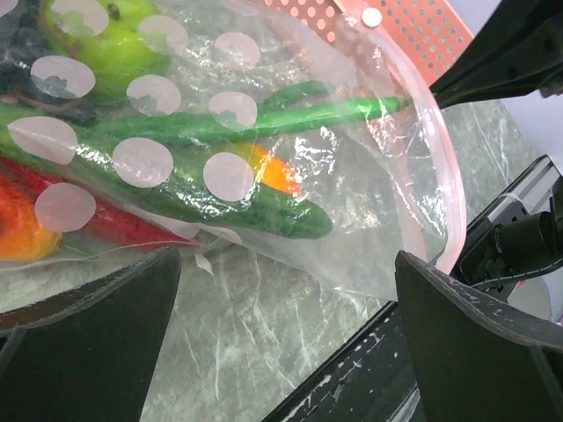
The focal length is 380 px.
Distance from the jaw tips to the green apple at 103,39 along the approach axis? approx. 12.0 cm
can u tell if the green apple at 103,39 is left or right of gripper left
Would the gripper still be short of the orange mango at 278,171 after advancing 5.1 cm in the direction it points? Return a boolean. true
